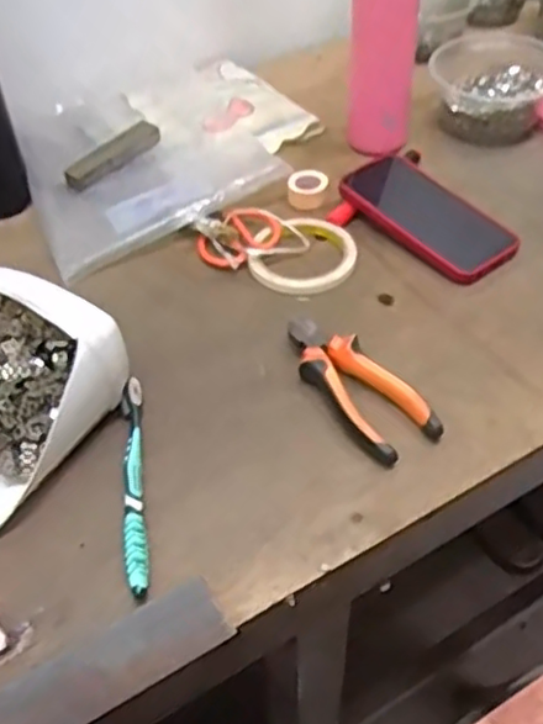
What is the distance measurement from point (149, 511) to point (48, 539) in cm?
7.2

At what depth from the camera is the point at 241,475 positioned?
0.570m

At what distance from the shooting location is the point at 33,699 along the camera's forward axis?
44.5 centimetres

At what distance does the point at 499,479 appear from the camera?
57.7 centimetres

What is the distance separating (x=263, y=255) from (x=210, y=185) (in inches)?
4.31

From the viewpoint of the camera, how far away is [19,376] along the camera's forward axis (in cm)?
57.6

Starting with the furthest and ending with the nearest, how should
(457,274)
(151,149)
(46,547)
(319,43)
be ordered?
(319,43) → (151,149) → (457,274) → (46,547)

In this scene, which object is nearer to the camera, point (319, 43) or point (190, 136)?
point (190, 136)

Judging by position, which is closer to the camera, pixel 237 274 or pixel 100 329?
pixel 100 329

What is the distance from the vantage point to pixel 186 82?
908mm

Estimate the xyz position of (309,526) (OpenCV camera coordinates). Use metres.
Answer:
(0.026, 0.112, 0.537)

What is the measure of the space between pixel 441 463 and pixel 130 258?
0.343 m

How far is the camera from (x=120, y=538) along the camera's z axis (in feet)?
1.737

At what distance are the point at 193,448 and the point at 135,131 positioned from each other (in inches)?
15.56

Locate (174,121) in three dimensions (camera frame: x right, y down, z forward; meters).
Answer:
(-0.103, -0.252, 0.862)

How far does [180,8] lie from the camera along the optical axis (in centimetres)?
90.0

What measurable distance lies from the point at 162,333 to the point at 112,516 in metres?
0.181

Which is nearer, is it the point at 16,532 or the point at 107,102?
the point at 16,532

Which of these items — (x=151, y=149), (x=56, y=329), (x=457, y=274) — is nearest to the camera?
(x=56, y=329)

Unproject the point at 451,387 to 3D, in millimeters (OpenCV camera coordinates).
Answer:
(138, 21, 620)

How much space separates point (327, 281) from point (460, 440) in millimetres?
200

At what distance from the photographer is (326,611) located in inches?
21.82

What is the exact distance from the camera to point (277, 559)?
522 millimetres
